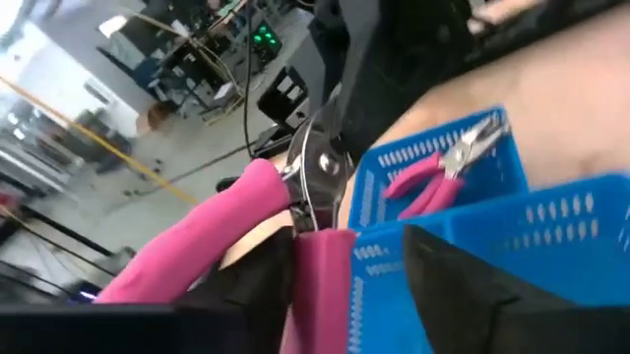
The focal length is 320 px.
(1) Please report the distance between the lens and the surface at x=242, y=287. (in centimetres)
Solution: roughly 6.4cm
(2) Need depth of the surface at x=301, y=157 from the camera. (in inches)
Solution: roughly 4.3in
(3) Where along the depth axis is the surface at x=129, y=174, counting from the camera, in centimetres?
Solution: roughly 416.3cm
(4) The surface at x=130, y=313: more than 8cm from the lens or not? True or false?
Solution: false
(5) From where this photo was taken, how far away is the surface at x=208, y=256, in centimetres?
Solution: roughly 8.8cm
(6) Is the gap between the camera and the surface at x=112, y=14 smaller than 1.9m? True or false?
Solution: false
